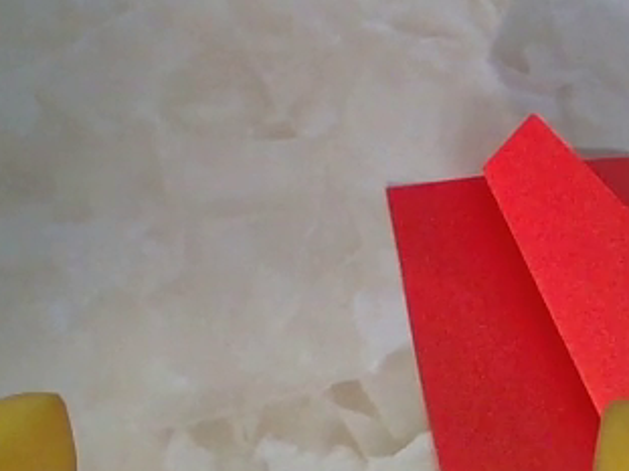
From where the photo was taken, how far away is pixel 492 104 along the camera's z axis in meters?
0.24

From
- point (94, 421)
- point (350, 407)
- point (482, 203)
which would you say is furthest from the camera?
point (482, 203)

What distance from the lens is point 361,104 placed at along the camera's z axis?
0.720 ft

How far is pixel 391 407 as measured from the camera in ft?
0.70

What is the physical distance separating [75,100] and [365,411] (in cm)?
10.6

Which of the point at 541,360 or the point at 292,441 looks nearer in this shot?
the point at 292,441

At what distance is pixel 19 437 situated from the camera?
0.08m

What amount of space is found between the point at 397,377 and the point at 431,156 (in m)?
0.06

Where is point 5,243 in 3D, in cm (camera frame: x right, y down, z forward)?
(-6.8, 0.2, 17.6)

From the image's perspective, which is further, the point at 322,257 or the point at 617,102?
the point at 617,102

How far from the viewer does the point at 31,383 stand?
0.17 meters

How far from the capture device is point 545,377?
23.2 centimetres

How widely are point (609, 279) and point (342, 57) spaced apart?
98mm

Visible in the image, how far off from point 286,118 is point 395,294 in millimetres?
55

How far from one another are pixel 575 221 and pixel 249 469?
109 mm

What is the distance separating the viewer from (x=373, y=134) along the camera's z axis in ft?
0.72

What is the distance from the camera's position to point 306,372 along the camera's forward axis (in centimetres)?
20.3

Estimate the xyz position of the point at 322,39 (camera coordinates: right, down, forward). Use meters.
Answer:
(0.002, -0.054, 0.217)

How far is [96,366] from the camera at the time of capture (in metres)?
0.18

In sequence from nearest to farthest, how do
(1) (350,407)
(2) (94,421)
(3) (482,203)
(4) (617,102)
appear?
(2) (94,421), (1) (350,407), (3) (482,203), (4) (617,102)

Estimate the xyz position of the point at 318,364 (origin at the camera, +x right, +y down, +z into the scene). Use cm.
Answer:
(0.1, 3.2, 20.5)

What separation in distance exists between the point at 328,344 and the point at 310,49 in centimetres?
7.9
